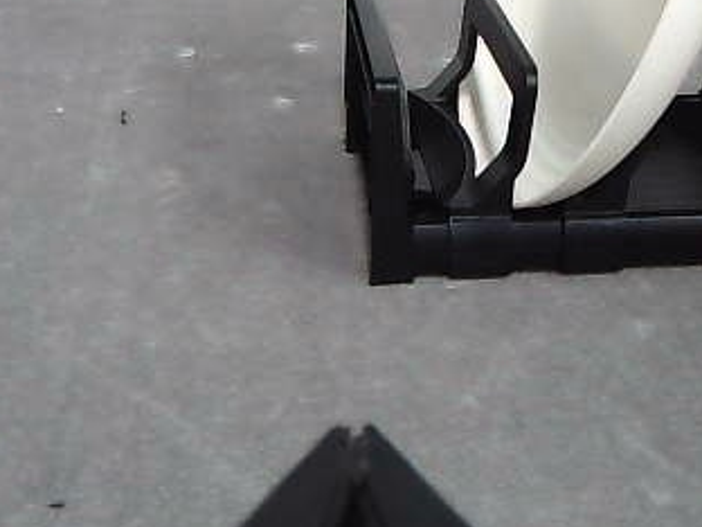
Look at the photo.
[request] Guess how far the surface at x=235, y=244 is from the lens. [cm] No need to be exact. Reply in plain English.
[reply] The surface at x=235, y=244 is at a depth of 39 cm.
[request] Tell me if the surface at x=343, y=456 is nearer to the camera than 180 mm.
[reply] Yep.
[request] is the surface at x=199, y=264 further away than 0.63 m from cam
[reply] Nope.
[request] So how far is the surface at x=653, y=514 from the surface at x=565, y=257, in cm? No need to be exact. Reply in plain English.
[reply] Measured in 3D, the distance from the surface at x=653, y=514 to the surface at x=565, y=257 is 11 cm.
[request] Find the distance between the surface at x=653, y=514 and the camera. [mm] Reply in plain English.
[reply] From the viewpoint of this photo, the surface at x=653, y=514 is 280 mm away.
